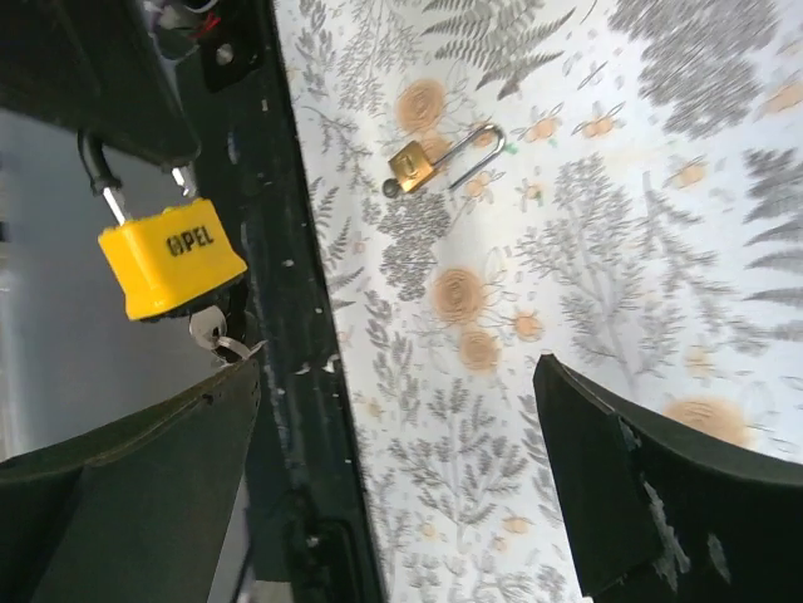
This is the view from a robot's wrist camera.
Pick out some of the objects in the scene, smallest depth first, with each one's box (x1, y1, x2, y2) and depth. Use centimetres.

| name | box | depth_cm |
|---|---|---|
| yellow padlock | [79, 136, 247, 320] | 17.8 |
| small brass padlock | [383, 123, 506, 197] | 35.9 |

